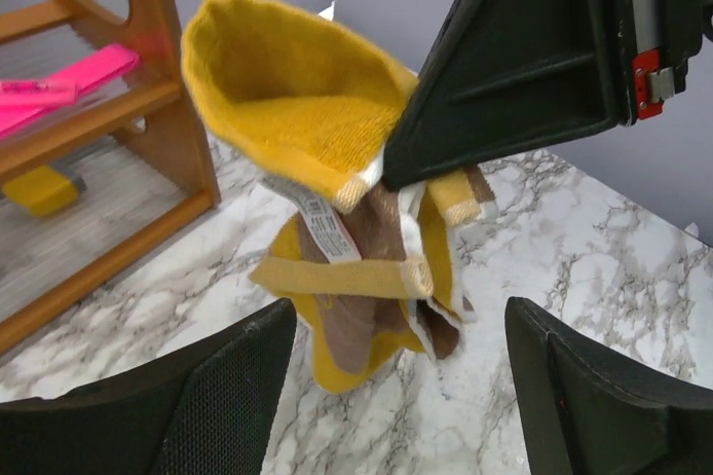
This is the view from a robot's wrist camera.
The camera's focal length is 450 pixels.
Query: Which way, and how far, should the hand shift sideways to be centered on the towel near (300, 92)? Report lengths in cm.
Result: 4.0 left
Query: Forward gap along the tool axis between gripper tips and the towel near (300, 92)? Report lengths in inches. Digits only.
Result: 3.1
